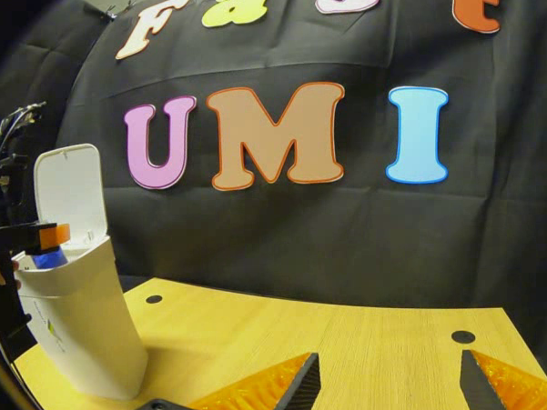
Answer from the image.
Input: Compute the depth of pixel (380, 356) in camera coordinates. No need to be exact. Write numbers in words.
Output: Forty-six centimetres.
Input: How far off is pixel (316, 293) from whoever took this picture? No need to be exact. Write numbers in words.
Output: Seventy-nine centimetres.
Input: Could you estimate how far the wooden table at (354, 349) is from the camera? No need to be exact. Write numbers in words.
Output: Forty-nine centimetres.
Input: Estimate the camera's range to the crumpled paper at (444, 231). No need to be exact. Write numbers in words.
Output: Not in the image.
